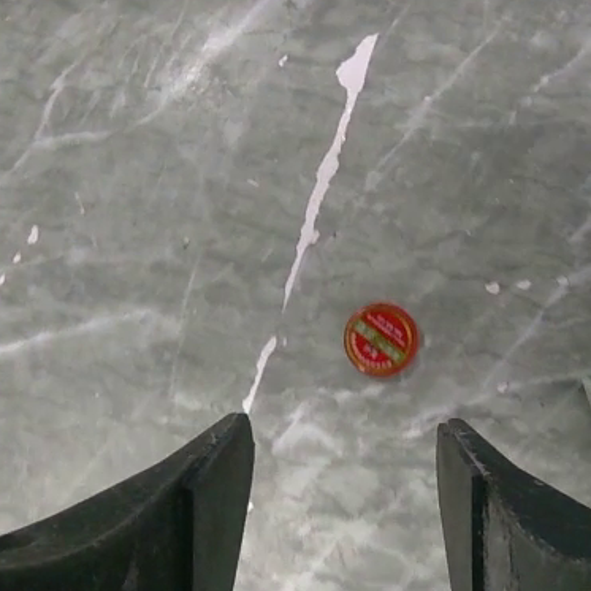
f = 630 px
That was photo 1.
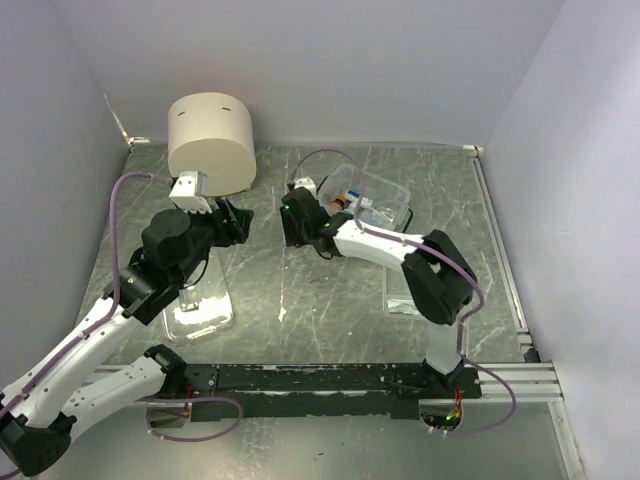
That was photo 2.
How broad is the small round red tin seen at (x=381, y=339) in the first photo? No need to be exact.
Edge to edge, the small round red tin seen at (x=381, y=339) in the first photo spans 1in.

